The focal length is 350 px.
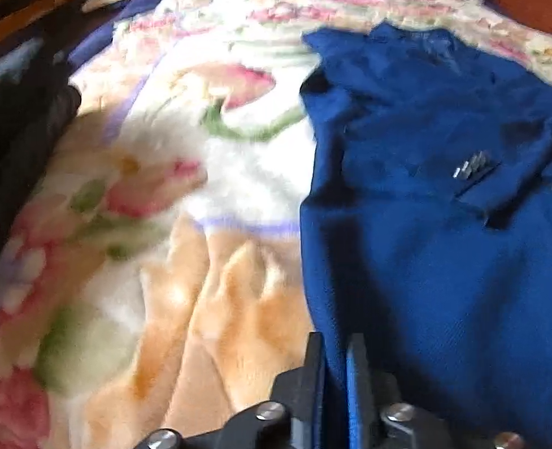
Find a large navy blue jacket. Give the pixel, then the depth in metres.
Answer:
(458,240), 0.190 metres

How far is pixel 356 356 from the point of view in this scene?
9.7cm

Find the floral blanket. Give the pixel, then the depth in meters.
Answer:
(164,229), 0.217 meters

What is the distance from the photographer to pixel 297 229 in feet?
0.704

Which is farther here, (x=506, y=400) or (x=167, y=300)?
(x=167, y=300)

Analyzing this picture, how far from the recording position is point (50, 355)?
5.81 inches

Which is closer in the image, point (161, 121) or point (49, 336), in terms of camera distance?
point (49, 336)

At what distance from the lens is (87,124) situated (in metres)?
0.345

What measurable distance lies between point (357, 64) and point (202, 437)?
1.265 feet

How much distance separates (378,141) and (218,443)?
9.59 inches

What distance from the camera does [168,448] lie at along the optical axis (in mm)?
63

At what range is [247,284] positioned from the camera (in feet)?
0.562

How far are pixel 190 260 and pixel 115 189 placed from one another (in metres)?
0.113

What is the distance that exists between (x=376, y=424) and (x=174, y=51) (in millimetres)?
573

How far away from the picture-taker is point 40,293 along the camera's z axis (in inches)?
7.00

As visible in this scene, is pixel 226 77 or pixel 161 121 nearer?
pixel 161 121

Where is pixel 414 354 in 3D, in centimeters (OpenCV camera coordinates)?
(6.1, 5.8, 13.9)

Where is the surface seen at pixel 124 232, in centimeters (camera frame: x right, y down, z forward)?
(-10.1, 0.3, 21.7)

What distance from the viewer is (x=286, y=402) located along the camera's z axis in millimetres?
83
